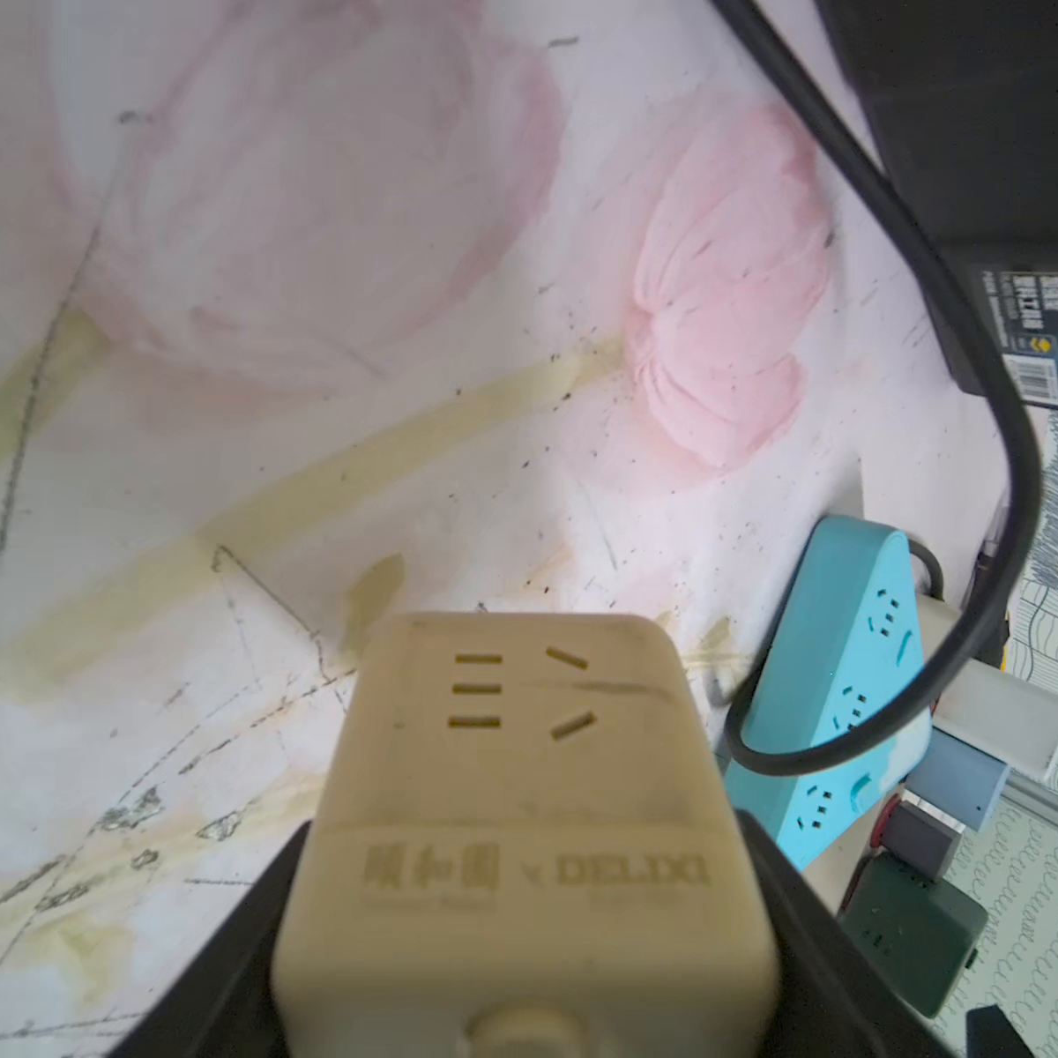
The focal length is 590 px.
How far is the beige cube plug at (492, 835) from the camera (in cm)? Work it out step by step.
True size ~ 5.3 cm
Endpoints: (310, 835), (741, 835)
Apparent size = 741 - 310 = 431 px
Depth = focal length * true size / apparent size = 590 * 5.3 / 431 = 7.3 cm
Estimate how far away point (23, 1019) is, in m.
0.12
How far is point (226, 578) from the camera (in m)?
0.12
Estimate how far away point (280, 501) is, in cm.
12.6
